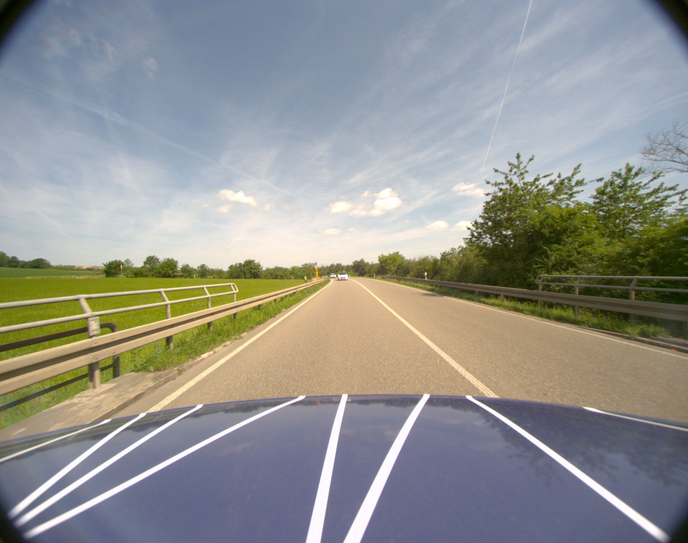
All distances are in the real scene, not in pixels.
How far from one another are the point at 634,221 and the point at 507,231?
17.6 feet

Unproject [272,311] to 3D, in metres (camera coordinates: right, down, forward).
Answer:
(-2.85, 1.45, 9.42)

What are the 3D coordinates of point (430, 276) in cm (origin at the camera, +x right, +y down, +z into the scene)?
(910, 27, 2571)

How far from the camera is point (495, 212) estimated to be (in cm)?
1264

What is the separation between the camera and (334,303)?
1268 cm

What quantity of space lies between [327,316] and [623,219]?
50.2ft

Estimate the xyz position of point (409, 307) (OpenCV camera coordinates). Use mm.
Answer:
(2892, 1477, 10801)

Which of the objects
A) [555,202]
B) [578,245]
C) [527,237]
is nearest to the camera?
[578,245]

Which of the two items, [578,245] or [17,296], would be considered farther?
[17,296]

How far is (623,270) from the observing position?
8.01 m

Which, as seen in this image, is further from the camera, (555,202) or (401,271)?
(401,271)

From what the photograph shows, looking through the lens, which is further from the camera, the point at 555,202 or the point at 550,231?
the point at 555,202

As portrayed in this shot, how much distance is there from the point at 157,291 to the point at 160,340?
124 feet

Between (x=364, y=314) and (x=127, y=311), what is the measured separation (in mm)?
20575

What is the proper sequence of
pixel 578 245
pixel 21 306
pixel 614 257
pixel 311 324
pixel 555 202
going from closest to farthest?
1. pixel 311 324
2. pixel 614 257
3. pixel 578 245
4. pixel 555 202
5. pixel 21 306

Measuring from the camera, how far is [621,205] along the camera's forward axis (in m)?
12.6

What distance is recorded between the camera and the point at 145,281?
180 feet

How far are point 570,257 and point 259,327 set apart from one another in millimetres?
12168

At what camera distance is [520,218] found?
11975mm

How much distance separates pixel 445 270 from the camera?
951 inches

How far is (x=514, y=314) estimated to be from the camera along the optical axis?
28.7 ft

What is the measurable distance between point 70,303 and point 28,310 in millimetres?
4222

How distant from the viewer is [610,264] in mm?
8237
